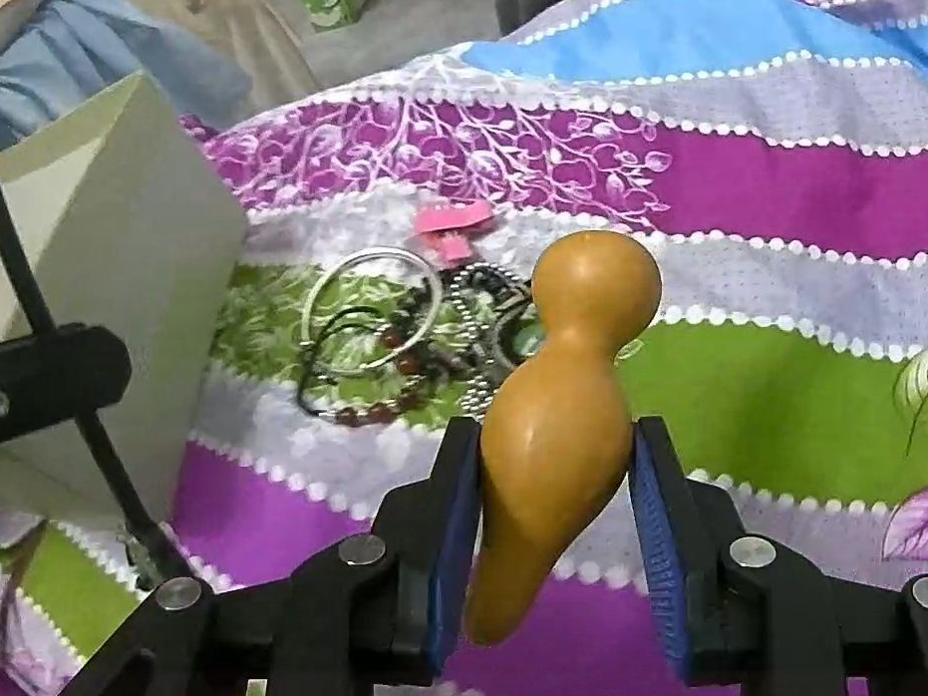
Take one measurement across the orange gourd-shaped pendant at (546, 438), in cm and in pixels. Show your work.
Actual span ≈ 2.8 cm
Opposite edges: (482, 426), (631, 454)
Apparent span = sqrt((631 - 482)^2 + (454 - 426)^2) = 152 px
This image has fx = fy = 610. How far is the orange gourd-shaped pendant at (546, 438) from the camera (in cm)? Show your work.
Distance = focal length * actual span / apparent span = 610 * 2.8 / 152 = 11.2 cm
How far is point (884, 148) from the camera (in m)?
0.268
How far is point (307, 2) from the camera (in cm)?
131.8
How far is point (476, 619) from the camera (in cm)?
10.4
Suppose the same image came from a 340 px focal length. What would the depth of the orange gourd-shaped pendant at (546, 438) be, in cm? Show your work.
Distance = focal length * actual span / apparent span = 340 * 2.8 / 152 = 6.3 cm
